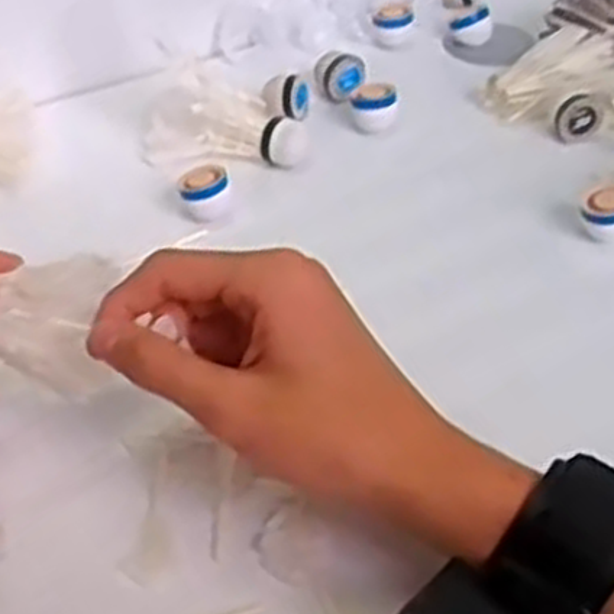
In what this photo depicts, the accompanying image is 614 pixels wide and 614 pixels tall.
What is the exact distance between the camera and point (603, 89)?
646 mm

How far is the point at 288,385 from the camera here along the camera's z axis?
14.03 inches

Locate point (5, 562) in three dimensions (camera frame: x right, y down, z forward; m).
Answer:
(-0.114, 0.097, 0.389)

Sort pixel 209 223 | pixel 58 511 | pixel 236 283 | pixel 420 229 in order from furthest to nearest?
pixel 420 229 → pixel 209 223 → pixel 58 511 → pixel 236 283

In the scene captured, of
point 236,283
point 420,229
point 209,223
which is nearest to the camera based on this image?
point 236,283

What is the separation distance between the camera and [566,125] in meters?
0.622

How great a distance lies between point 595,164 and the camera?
1.974ft

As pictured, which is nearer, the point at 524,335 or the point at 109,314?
the point at 109,314

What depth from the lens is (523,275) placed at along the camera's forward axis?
0.589 metres

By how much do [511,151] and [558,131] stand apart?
31 mm

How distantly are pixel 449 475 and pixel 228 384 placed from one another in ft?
0.258

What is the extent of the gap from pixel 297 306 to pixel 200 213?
206 mm

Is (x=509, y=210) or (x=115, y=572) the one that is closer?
(x=115, y=572)

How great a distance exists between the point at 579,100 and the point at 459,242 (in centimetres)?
10.4

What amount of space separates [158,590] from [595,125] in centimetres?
38.7

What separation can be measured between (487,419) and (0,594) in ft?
1.100

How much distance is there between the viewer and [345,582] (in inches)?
15.23

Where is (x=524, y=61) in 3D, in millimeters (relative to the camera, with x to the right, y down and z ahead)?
(128, -145, 656)

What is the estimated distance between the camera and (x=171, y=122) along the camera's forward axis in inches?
23.68

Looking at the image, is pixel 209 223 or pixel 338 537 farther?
pixel 209 223

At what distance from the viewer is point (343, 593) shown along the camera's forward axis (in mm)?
384

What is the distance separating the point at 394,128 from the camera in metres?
0.625

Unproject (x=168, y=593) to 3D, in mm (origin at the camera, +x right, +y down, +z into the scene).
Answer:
(-51, 105, 385)
